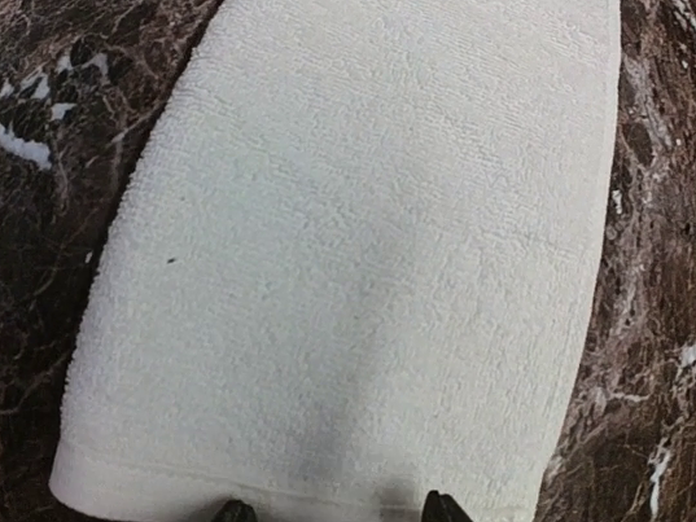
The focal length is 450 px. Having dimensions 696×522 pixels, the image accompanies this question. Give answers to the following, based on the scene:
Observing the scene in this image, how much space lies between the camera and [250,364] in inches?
3.79

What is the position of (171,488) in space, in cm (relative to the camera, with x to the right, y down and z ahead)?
(-4.2, 5.4, 9.0)

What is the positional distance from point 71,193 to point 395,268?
84mm

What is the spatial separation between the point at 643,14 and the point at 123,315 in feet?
0.74

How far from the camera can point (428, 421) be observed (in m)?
0.10

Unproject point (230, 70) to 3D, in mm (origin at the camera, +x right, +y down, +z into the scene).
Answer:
(-29, -49, 103)

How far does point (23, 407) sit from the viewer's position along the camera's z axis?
0.09m

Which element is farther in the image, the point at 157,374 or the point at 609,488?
the point at 609,488

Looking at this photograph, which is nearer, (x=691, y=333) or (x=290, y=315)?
(x=290, y=315)

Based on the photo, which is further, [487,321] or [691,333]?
[691,333]

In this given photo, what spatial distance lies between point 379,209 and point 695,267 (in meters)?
0.13

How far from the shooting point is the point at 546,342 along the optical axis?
4.24 inches

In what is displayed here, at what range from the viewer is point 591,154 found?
12.2 cm

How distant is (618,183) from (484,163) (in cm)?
5.6

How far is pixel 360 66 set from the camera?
111 mm

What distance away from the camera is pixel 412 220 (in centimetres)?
10.7

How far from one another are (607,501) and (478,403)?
6.9 cm

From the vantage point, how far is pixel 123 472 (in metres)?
0.09

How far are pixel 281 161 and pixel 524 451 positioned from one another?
0.10 metres

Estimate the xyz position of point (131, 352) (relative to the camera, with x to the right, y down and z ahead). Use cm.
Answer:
(-5.0, 2.1, 9.2)

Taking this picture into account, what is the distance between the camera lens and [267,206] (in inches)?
3.96
